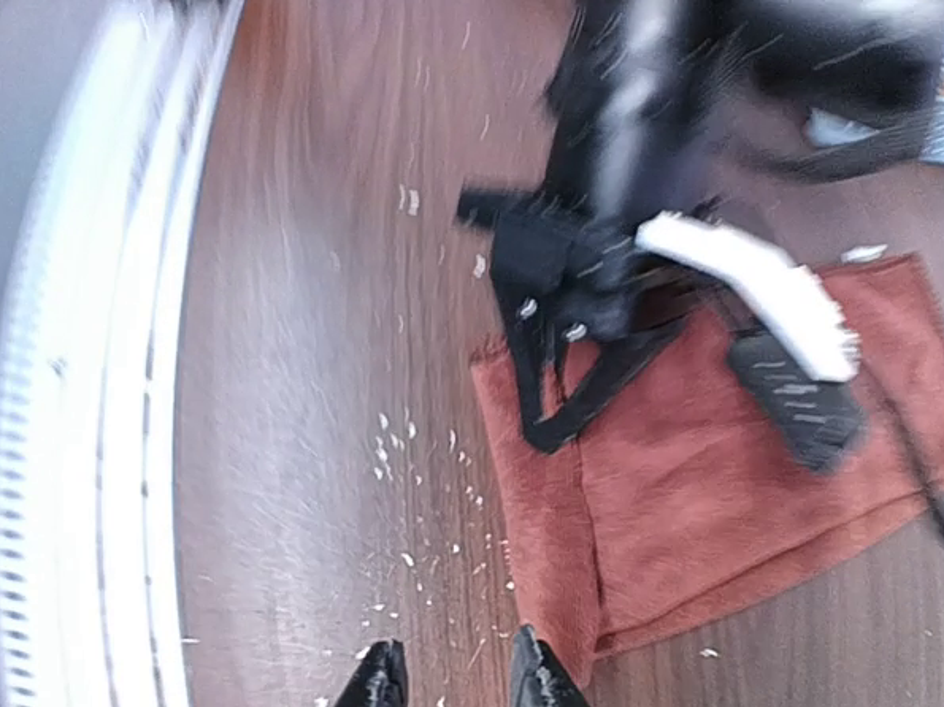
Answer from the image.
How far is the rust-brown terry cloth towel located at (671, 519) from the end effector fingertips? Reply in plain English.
Around 151 millimetres to the rust-brown terry cloth towel.

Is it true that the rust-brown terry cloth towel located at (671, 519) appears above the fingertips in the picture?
Yes.

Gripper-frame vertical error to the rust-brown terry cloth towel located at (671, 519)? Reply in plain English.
Move the gripper 54 millimetres down.

